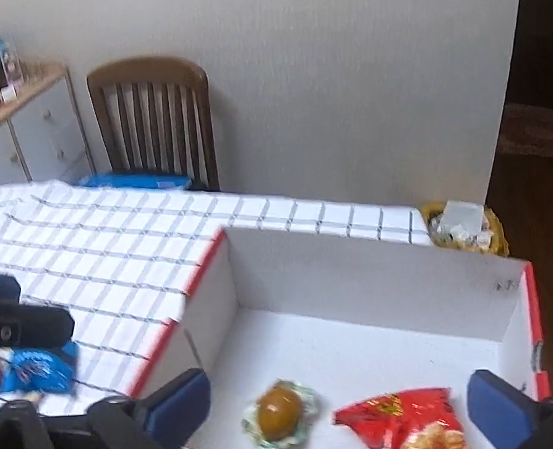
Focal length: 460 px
Is pixel (488, 15) nearer to the point the photo was taken from than pixel (149, 295)?
A) Yes
B) No
B
Hey, which is nearer the camera, pixel (34, 18) or pixel (272, 248)?
A) pixel (272, 248)
B) pixel (34, 18)
A
How much is the distance from pixel (149, 295) to pixel (488, 15)?
A) 0.232 m
B) 0.484 m
C) 1.010 m
D) 2.111 m
C
Work out how far pixel (412, 52) is from the camera's viewpoint.
A) 0.507 m
B) 2.328 m
C) 1.087 m
C
dist pixel (34, 18) to pixel (272, 248)?
A) 0.817 m
B) 1.280 m
B
Find the distance between pixel (187, 51) and the camera.
A) 1.201 m
B) 3.118 m
C) 1.935 m
A
If I'm looking through this camera, how far away is pixel (230, 105)?
A) 1.280 m
B) 1.940 m
C) 0.845 m
A
Measure how far pixel (187, 51) and pixel (412, 52) are from each other.
A) 0.176 m
B) 0.096 m
C) 0.599 m
D) 0.325 m
C
